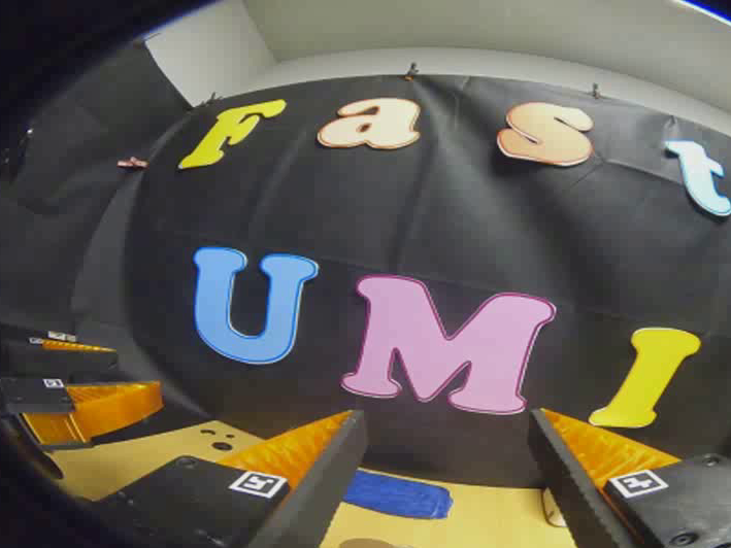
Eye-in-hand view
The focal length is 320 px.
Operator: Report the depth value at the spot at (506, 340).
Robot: 52.1 centimeters, roughly.
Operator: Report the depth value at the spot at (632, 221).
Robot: 43.8 centimeters, roughly.
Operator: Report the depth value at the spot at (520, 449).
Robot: 52.0 centimeters, roughly.
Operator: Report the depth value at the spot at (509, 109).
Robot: 55.3 centimeters, roughly.
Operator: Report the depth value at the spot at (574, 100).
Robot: 49.4 centimeters, roughly.
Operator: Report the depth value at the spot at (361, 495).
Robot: 55.6 centimeters, roughly.
